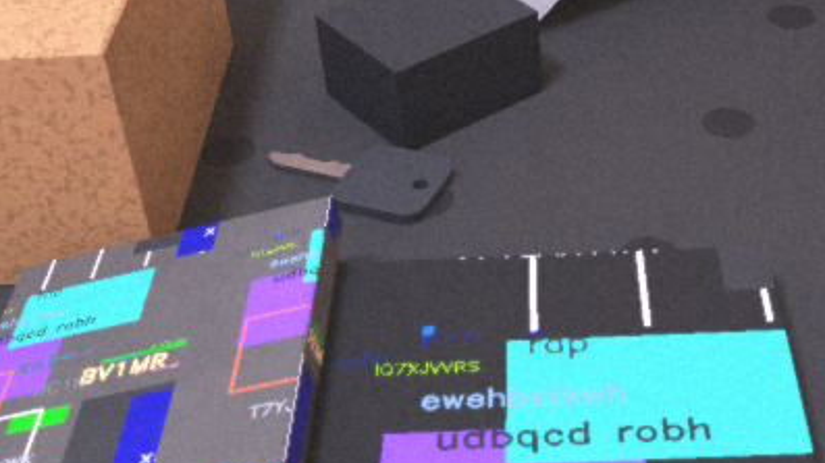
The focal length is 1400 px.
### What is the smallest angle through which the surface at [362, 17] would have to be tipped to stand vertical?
90°

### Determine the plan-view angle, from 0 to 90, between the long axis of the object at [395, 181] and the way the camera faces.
59°

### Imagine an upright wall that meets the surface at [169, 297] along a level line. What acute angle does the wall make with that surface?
77°

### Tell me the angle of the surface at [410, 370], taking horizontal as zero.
0°

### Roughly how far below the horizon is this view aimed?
38°

